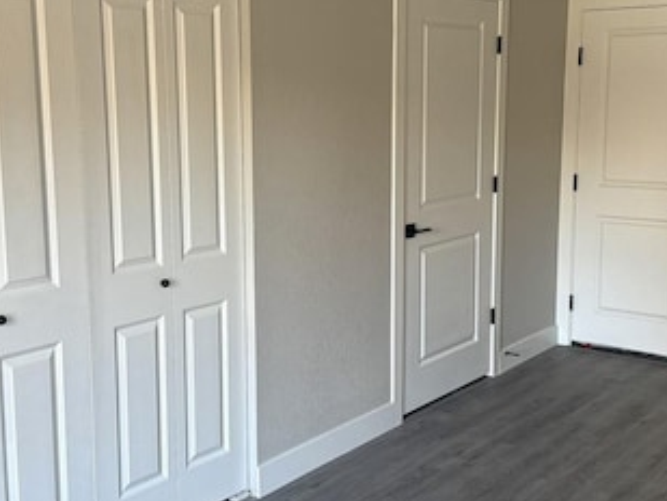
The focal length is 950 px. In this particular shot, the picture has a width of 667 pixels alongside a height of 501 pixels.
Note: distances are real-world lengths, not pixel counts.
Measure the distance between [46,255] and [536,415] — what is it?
2696mm

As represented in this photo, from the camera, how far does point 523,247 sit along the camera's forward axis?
17.8 ft

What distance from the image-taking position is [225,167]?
11.3 ft

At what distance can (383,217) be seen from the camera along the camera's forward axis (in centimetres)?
424

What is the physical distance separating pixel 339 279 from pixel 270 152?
72 centimetres

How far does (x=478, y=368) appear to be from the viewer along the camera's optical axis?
5126mm

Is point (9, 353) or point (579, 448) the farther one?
point (579, 448)

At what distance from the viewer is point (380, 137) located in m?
4.14

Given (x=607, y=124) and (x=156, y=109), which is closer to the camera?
(x=156, y=109)

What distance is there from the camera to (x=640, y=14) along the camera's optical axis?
210 inches

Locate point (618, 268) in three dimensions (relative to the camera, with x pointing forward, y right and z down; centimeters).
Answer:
(561, 169, 11)

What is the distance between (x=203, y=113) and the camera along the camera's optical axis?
3311 millimetres

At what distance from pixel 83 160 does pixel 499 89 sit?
2665 mm

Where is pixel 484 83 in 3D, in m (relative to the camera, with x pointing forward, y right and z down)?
(4.82, 0.77, -0.86)

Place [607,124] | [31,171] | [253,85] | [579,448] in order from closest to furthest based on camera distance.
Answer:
[31,171] < [253,85] < [579,448] < [607,124]

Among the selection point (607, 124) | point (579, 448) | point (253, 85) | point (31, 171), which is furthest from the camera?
point (607, 124)

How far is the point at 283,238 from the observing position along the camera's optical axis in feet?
12.2

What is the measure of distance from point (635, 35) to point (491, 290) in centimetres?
170

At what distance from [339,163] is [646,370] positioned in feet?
8.13

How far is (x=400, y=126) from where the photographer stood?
423 cm

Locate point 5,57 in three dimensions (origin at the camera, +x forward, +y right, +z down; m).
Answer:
(2.68, -0.93, -0.55)

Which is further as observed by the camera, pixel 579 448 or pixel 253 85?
pixel 579 448

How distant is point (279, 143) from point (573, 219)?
268 centimetres
